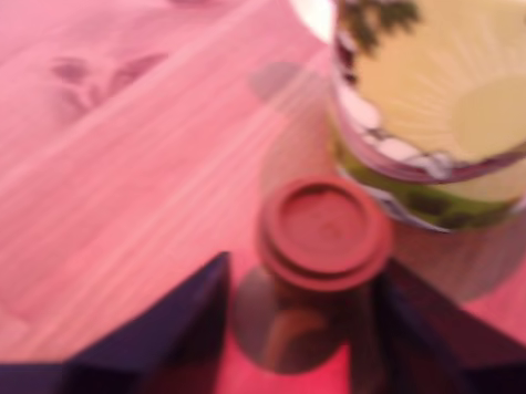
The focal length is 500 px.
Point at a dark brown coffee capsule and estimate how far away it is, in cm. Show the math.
Position in the image: (323, 235)
Edge pixels: (258, 233), (391, 233)
Apparent size = 391 - 258 = 133 px
Physical size ~ 3.1 cm
Distance = focal length * physical size / apparent size = 500 * 3.1 / 133 = 11.7 cm
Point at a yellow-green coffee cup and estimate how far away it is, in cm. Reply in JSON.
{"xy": [452, 106], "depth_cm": 11.0}
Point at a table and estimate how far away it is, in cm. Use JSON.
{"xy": [88, 163], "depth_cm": 16.1}
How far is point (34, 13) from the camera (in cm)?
21.6
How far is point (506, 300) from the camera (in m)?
0.14
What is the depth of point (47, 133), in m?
0.17
